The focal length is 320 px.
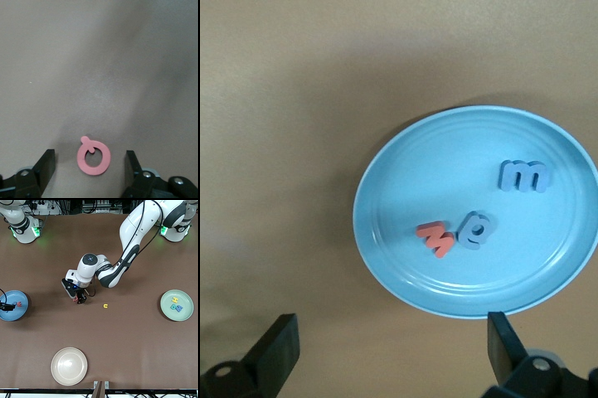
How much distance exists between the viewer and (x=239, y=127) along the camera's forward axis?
26.4 cm

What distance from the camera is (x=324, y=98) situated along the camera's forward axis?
0.806 feet

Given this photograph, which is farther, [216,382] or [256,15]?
[256,15]

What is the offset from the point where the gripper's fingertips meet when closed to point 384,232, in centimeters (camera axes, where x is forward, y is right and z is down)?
(12.1, -1.0, -3.1)

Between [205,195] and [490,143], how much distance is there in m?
0.255

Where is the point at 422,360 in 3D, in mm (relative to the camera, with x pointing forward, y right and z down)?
(372, 27, 190)

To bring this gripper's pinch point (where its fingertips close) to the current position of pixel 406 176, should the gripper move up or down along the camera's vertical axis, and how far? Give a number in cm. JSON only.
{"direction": "up", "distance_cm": 7.8}

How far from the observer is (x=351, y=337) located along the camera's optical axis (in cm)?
36.5

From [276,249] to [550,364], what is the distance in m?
0.275

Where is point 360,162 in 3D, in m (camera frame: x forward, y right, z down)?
(0.266, -0.031, -0.030)

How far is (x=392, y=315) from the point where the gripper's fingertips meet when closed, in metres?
0.190

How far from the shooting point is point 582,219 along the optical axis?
0.828 feet

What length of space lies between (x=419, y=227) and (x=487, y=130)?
0.099 meters

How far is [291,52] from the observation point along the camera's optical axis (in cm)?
23.3

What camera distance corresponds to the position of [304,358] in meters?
0.392

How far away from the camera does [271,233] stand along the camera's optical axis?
31.0cm

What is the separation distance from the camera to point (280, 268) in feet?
1.080

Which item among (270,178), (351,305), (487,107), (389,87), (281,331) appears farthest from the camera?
(351,305)

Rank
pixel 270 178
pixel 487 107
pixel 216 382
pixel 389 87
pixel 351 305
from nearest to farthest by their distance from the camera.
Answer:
pixel 216 382 < pixel 487 107 < pixel 389 87 < pixel 270 178 < pixel 351 305

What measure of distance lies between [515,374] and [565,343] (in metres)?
0.296

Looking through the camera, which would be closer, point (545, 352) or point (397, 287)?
point (397, 287)

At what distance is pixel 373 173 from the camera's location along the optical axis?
24.8cm

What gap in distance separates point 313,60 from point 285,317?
177mm

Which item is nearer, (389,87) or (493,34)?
(493,34)

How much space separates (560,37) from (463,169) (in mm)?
112

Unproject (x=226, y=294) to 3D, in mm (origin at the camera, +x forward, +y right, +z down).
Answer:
(354, -187, 104)

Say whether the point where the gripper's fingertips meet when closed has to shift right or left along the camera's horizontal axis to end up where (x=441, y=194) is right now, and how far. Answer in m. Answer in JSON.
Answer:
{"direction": "right", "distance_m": 0.038}
